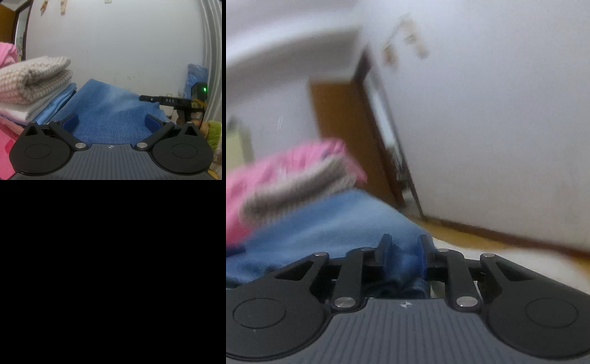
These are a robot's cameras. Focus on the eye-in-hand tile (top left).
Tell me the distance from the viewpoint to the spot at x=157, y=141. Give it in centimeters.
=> Seen from the camera, the spot at x=157, y=141 lies at a depth of 7 centimeters.
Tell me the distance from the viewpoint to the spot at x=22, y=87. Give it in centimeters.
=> Seen from the camera, the spot at x=22, y=87 lies at a depth of 13 centimeters.
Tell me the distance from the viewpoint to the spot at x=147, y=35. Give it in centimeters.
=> Seen from the camera, the spot at x=147, y=35 lies at a depth of 94 centimeters.
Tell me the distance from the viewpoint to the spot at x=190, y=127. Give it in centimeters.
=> Seen from the camera, the spot at x=190, y=127 lies at a depth of 7 centimeters.
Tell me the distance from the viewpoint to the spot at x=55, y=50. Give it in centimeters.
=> Seen from the camera, the spot at x=55, y=50 lies at a depth of 116 centimeters.
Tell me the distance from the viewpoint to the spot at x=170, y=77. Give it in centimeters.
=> Seen from the camera, the spot at x=170, y=77 lies at a depth of 103 centimeters.
